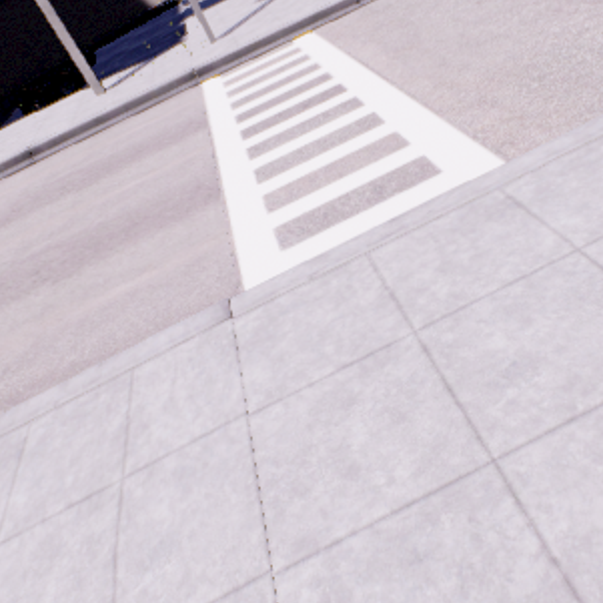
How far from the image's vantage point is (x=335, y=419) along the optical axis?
3957 millimetres

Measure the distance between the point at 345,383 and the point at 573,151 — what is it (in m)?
2.90

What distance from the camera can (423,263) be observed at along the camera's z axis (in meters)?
4.86

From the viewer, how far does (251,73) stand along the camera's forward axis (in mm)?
14029

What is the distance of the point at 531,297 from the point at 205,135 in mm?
8572

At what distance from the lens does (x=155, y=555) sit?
3.75 m

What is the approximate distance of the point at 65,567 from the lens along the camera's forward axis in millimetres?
4012

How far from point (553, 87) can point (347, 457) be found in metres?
5.41

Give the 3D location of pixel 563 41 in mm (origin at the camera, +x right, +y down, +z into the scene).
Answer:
(3488, -3446, 7967)

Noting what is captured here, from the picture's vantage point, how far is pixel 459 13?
11095 mm

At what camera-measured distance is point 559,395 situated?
3.31 meters

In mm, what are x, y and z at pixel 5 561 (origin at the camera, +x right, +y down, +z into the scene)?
(-1798, 1604, 4305)

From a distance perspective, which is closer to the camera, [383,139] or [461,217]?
[461,217]

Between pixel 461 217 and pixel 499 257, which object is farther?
pixel 461 217

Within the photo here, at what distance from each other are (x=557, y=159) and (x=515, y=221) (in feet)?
3.00

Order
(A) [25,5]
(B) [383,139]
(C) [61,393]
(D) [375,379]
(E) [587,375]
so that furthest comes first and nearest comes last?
(A) [25,5] > (B) [383,139] > (C) [61,393] > (D) [375,379] > (E) [587,375]

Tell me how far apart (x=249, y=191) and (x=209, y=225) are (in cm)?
77

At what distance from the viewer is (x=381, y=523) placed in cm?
322

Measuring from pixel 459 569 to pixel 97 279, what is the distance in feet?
20.8

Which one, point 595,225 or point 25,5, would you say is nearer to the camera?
point 595,225

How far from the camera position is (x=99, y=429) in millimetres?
5009

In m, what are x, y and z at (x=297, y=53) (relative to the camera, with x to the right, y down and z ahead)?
(-0.01, -5.41, 13.79)

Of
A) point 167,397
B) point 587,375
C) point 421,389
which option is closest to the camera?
point 587,375
